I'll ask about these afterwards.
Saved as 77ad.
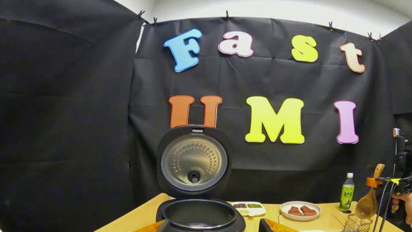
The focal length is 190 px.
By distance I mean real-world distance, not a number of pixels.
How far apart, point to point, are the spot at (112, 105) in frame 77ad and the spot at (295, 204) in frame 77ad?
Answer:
1.163m
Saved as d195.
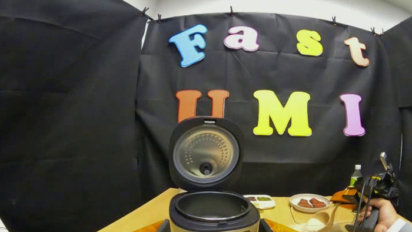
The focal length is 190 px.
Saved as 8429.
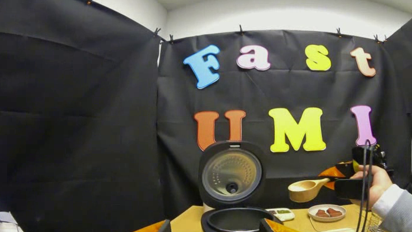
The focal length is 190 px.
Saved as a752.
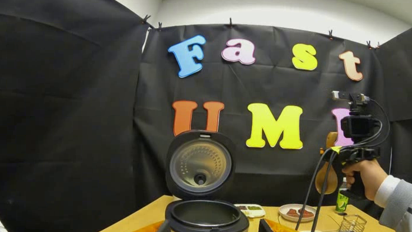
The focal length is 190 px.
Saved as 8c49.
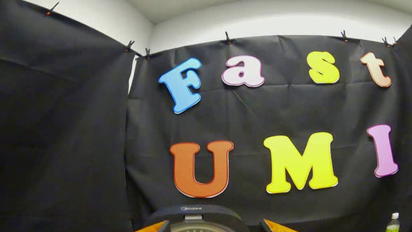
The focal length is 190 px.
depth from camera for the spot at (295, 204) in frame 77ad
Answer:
0.734m
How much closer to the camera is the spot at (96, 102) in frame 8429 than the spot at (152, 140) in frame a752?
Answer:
0.224m
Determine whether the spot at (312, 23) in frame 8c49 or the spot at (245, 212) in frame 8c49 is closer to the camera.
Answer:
the spot at (245, 212) in frame 8c49
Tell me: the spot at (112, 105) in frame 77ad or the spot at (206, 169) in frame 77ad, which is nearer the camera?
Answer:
the spot at (206, 169) in frame 77ad
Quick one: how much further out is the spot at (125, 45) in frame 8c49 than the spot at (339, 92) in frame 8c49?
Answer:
0.376m
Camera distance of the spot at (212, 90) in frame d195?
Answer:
1.100m
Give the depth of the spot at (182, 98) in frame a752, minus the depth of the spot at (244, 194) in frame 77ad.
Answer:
0.240m
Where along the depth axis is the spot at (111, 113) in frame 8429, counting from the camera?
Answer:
0.952m
